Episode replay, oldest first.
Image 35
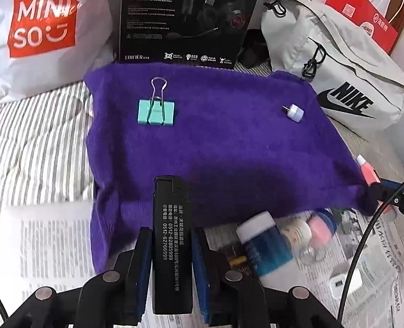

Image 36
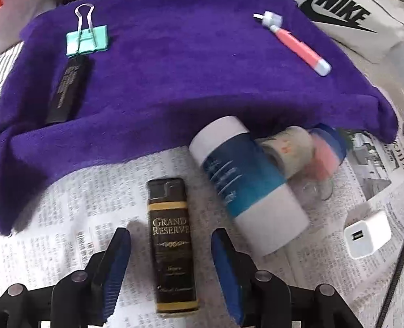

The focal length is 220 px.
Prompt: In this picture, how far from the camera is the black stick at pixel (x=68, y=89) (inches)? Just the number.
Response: 5.7

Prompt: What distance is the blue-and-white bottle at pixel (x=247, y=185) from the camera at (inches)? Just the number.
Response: 4.2

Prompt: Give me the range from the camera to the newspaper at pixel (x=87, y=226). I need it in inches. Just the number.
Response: 4.6

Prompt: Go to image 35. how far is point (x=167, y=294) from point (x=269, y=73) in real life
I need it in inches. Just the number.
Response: 17.9

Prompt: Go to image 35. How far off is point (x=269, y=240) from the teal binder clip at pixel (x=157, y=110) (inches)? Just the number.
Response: 7.2

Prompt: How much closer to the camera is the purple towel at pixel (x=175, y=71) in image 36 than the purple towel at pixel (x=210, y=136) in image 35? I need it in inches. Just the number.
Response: 3.5

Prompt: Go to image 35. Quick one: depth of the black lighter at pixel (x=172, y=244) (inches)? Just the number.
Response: 4.4

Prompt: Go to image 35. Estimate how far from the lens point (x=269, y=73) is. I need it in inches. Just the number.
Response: 17.1

